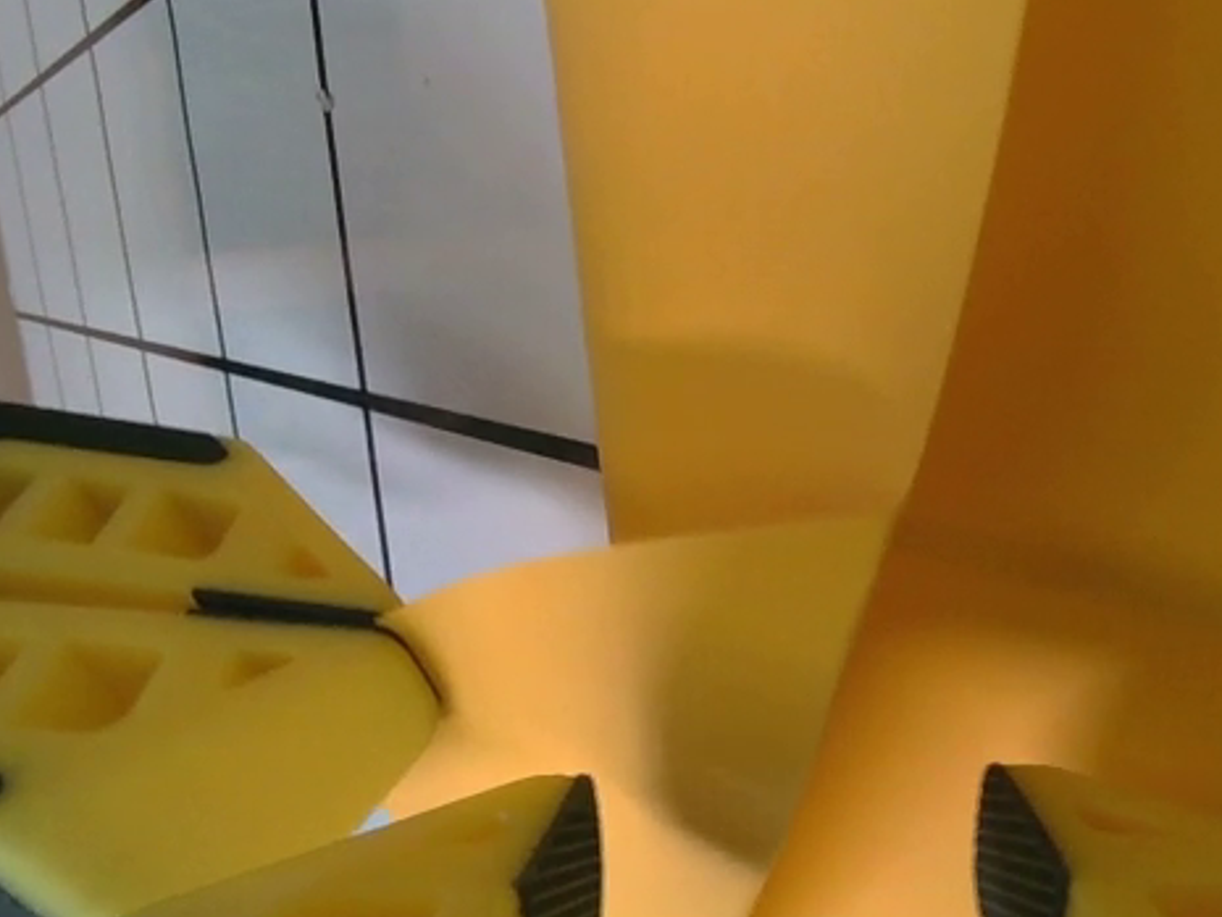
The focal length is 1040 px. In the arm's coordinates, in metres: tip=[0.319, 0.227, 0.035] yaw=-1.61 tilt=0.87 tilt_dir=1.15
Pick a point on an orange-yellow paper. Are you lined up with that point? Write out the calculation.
Orange-yellow paper: pixel (944, 90)
Spot straight below the gripper: (956, 740)
Gap right in the image ≈ 0.000 m
Gap up in the image ≈ 0.065 m
Image right, in the arm's axes = (cos(yaw), sin(yaw)) = (cos(-1.61), sin(-1.61)) = (-0.039, -0.999)
Image up, in the arm's axes = (-sin(yaw), cos(yaw)) = (0.999, -0.039)
Move = gap right * image right + gap up * image up = 0.000 * (-0.039, -0.999) + 0.065 * (0.999, -0.039) = (0.065, -0.003) m
New position = tip + move = (0.319, 0.227) + (0.065, -0.003) = (0.384, 0.224) m
Distance to move = sqrt(0.065^2 + (-0.003)^2) = 0.065 m
Lined up (within 0.02 m)? 0.065 >= 0.02, so no
